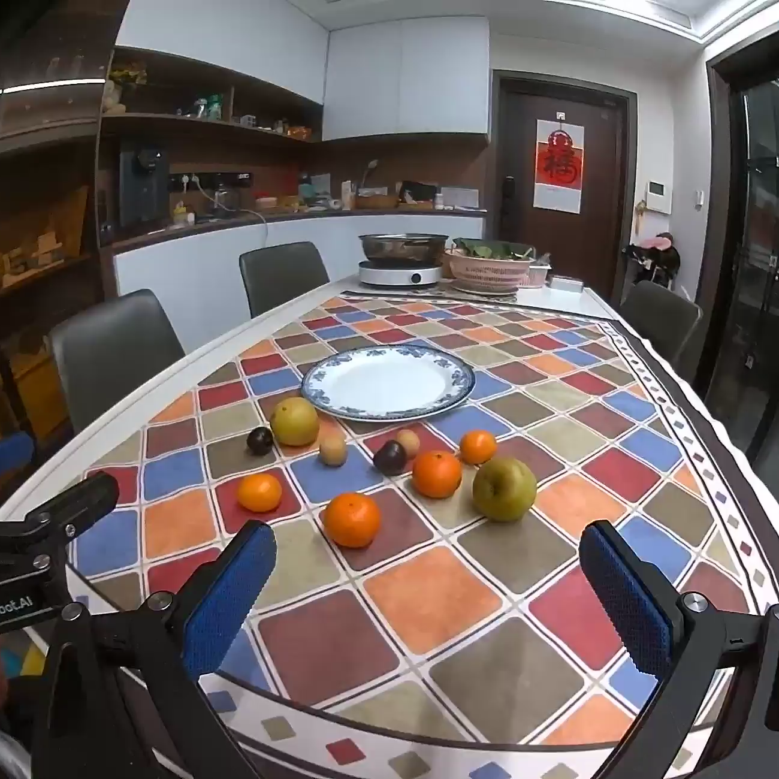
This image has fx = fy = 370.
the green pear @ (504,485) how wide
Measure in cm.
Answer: About 4.8 cm.
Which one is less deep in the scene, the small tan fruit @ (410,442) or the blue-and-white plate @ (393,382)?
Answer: The closer one is the small tan fruit.
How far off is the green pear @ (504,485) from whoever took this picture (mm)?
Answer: Somewhere near 254 mm.
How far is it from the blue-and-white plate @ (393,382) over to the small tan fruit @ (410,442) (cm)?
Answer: They're about 15.4 cm apart.
